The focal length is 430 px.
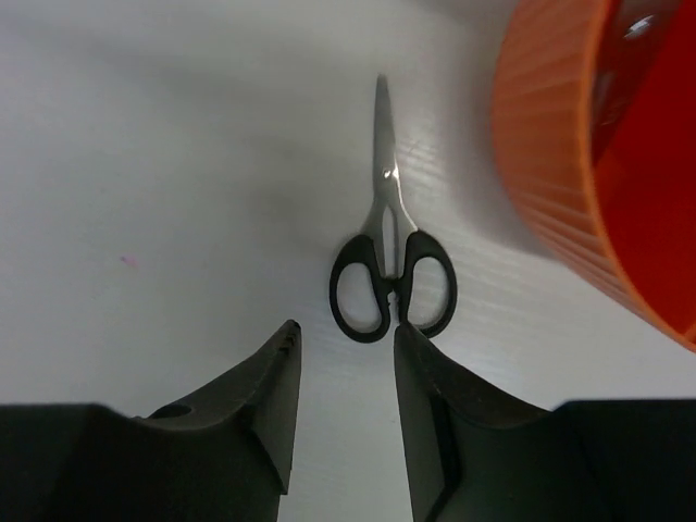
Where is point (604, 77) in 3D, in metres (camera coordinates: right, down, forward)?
(0.100, -0.074, 0.168)

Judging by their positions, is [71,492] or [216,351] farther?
[216,351]

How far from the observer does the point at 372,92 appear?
17.9 cm

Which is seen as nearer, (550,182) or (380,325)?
(550,182)

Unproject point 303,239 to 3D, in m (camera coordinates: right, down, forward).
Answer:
(-0.023, -0.011, 0.197)

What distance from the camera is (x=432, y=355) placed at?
0.109m

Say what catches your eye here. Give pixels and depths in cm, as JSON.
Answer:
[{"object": "orange tub", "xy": [587, 141], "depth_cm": 9.9}]

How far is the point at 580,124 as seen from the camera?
99mm

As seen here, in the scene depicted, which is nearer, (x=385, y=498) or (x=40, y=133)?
(x=40, y=133)

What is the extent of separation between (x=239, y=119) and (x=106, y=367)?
0.143 meters

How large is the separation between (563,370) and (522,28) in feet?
0.520

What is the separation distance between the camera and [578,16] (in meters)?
0.101

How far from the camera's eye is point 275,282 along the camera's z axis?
7.97 inches

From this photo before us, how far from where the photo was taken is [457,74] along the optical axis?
176 millimetres

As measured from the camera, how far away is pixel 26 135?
0.609ft

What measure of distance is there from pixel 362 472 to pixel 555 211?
0.579ft

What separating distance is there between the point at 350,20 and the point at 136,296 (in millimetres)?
158

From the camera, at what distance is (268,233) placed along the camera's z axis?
19.6cm
